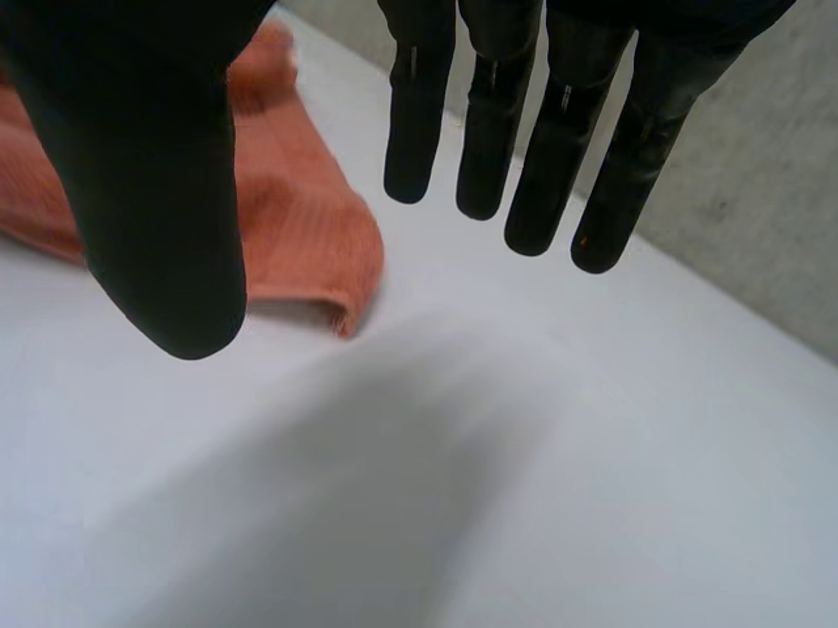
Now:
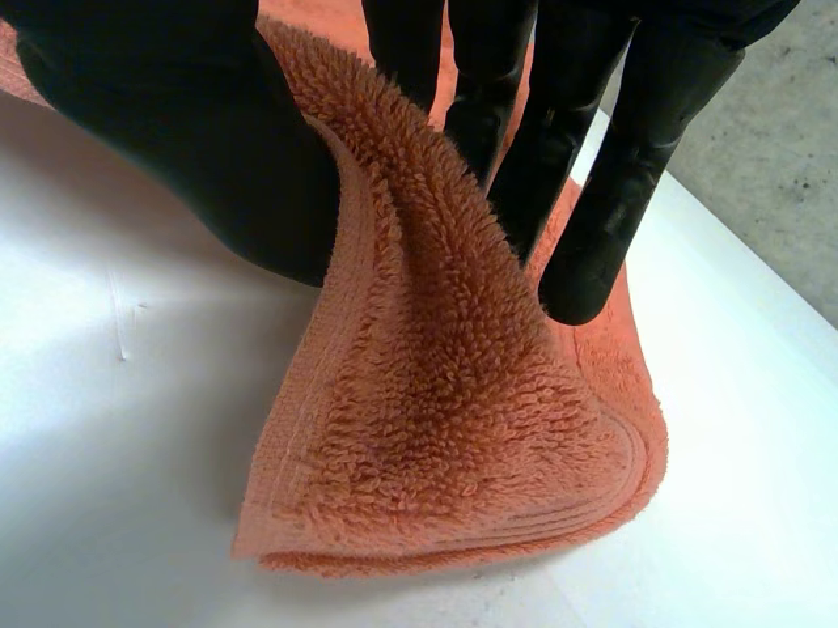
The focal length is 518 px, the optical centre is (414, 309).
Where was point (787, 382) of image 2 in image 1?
[741, 393]
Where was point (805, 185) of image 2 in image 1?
[723, 203]
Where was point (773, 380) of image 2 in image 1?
[726, 393]
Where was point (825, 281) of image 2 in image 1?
[760, 289]
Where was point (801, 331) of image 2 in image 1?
[748, 340]
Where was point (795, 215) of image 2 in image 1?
[720, 233]
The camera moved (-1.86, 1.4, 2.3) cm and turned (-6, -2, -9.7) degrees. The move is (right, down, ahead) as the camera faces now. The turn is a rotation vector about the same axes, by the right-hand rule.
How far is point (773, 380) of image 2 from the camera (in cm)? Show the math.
Match in image 1: (726, 393)
Lens distortion: small
Corrected for the turn = (726, 393) rotated by (6, 2, 9.7) degrees = (731, 392)
Parallax in x = 731 - 773 = -42 px
Pixels from centre = 731 - 414 = 317 px
Depth = (focal length · move right - pixels from centre · move ahead) / parallax = (518 · (-1.86) - 317 · 2.3) / (-42) = (-963.48 - 729.1) / (-42) = -1692.58 / (-42) = 40.3 cm
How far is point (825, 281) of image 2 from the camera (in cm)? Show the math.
Match in image 1: (760, 289)
Lens distortion: small
Corrected for the turn = (760, 289) rotated by (6, 2, 9.7) degrees = (791, 295)
Parallax in x = 791 - 825 = -34 px
Pixels from centre = 791 - 414 = 377 px
Depth = (focal length · move right - pixels from centre · move ahead) / parallax = (518 · (-1.86) - 377 · 2.3) / (-34) = (-963.48 - 867.1) / (-34) = -1830.58 / (-34) = 53.8 cm
